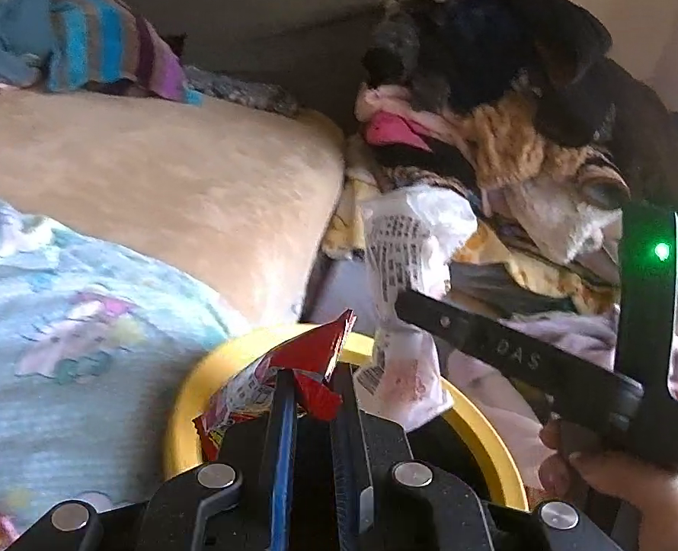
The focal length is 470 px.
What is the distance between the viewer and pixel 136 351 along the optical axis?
0.318 metres

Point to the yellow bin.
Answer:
(185,423)

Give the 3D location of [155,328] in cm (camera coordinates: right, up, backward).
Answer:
(-14.7, -4.2, -35.4)

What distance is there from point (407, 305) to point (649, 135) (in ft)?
3.433

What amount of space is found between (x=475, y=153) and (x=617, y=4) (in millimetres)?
1205

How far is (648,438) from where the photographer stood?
0.495 feet

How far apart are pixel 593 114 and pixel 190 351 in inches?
34.69

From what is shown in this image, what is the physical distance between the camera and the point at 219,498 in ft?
0.228

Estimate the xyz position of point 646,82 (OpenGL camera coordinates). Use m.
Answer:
(1.226, 0.749, -1.444)

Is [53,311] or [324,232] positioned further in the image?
[324,232]

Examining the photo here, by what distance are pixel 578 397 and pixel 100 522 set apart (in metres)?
0.167

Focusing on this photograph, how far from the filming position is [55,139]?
0.653m

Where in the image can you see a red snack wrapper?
(310, 353)

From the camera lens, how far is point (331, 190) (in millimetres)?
978

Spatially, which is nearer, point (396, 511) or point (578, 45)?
point (396, 511)

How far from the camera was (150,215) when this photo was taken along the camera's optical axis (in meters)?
0.544

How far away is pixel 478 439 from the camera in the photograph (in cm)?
36.5

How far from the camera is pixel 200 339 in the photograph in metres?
0.388

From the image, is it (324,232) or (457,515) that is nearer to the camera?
(457,515)
